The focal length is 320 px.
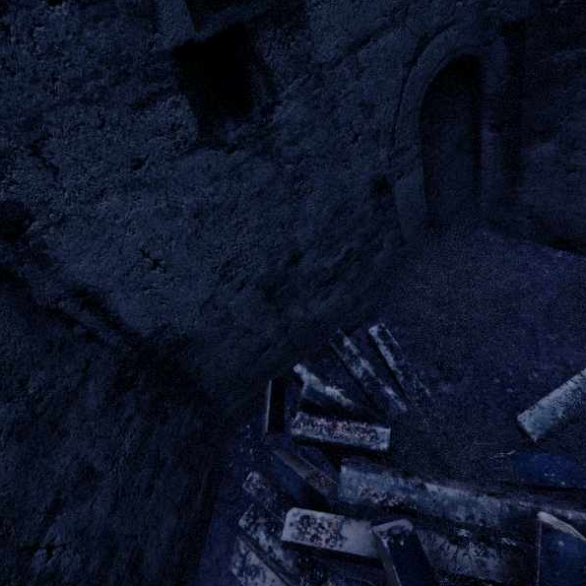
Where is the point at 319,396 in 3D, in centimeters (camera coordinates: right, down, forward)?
(23, 88, 266)

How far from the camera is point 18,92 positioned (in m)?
1.50

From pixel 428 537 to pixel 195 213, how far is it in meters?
2.43

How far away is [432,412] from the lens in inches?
96.3

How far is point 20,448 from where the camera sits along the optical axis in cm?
157

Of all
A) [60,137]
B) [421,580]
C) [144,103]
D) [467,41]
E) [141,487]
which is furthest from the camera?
[467,41]

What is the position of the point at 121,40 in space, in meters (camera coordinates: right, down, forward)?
(-0.85, -1.26, 1.61)

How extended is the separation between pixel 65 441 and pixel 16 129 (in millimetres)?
1631

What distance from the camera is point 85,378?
76.8 inches

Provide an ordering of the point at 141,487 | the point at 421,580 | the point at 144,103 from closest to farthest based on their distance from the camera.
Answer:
the point at 421,580 → the point at 144,103 → the point at 141,487

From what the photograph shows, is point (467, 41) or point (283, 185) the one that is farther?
point (467, 41)

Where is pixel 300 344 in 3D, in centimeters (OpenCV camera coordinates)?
(8, 52, 315)

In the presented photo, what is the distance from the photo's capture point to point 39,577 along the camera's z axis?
1528 mm

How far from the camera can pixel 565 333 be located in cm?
264

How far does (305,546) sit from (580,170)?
3.62m

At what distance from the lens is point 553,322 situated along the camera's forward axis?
9.02ft

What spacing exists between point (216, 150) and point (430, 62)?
6.41 feet

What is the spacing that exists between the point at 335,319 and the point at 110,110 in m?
2.44

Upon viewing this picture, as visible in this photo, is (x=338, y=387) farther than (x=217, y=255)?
Yes

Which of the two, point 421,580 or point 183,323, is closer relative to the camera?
point 421,580

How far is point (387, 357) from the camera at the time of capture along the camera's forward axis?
9.66 feet

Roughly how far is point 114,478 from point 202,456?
828 mm

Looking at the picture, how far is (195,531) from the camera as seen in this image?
2.46m
